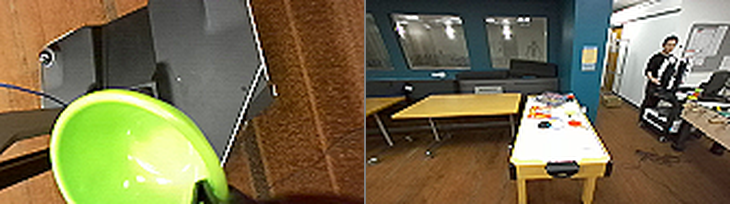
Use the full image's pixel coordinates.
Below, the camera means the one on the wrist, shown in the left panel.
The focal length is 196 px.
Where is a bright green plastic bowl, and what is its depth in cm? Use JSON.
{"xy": [130, 152], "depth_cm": 16.1}
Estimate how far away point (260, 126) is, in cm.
66.9
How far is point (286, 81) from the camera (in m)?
0.641
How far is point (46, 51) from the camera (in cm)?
60.8
